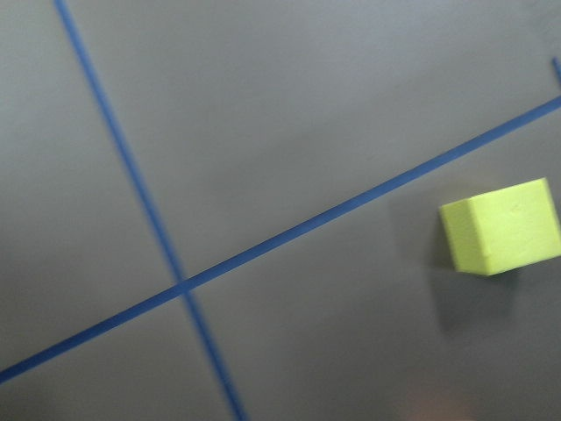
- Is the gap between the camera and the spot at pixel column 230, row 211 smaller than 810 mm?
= Yes.
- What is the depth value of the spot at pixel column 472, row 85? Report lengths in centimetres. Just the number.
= 38.3
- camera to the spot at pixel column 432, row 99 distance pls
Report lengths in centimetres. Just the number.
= 38.2
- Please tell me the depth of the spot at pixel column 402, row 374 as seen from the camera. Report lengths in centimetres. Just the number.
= 36.1
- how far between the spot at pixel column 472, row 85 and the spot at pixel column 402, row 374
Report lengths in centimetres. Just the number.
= 27.3
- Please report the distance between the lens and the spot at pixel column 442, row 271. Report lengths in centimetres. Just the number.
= 36.9
